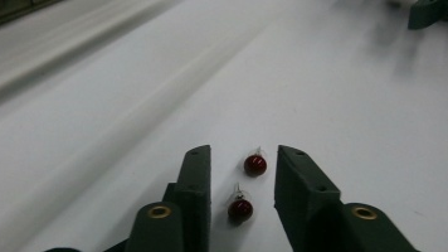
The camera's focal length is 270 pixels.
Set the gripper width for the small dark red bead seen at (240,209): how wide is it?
around 1.1 centimetres
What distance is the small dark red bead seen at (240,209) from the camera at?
around 12.4 centimetres
